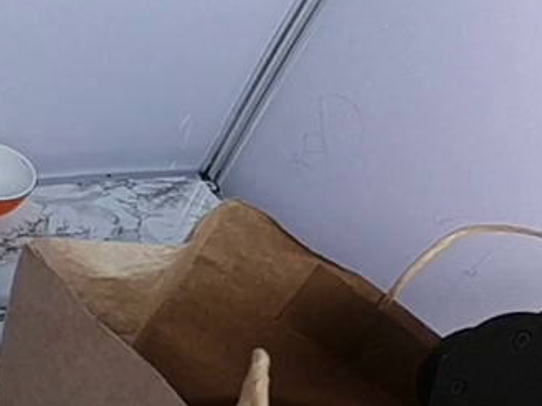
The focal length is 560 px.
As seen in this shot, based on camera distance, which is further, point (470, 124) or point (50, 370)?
point (470, 124)

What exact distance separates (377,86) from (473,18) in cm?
17.4

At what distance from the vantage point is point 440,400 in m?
0.169

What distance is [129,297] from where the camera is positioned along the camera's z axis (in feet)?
0.796

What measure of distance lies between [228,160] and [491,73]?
473mm

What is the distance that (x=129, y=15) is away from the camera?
67.2cm

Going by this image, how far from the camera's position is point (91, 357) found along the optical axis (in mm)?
183

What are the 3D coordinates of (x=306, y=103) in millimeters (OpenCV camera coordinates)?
(56, -159, 881)

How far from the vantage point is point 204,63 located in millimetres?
819

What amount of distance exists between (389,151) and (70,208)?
1.477 feet

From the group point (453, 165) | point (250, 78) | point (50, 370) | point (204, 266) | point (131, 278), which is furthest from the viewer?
point (250, 78)

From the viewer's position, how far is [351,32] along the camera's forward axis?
0.826 m

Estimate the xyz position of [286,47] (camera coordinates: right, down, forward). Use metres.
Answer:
(0.025, -0.252, 0.879)

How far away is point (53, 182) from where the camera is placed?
72.7 centimetres

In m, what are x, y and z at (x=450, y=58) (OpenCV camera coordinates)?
(0.245, -0.204, 0.732)

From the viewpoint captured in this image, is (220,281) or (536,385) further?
(220,281)

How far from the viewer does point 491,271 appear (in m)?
0.709

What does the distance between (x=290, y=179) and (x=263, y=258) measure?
64.3 cm

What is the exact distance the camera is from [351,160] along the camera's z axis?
837 mm

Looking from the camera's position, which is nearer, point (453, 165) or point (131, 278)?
point (131, 278)

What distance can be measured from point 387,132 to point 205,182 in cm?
32.3

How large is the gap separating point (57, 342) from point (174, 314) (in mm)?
80

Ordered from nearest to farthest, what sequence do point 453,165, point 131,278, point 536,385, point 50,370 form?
point 536,385
point 50,370
point 131,278
point 453,165
